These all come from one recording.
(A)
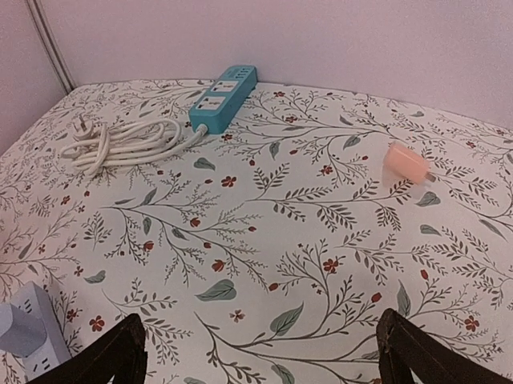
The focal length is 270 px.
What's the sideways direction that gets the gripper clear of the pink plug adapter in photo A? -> Left
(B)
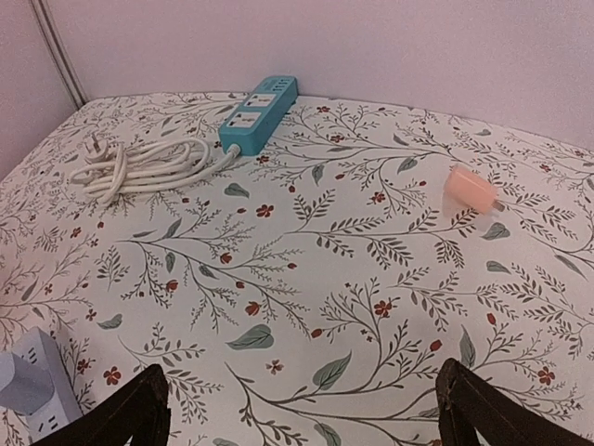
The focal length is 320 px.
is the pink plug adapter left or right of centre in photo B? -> Right
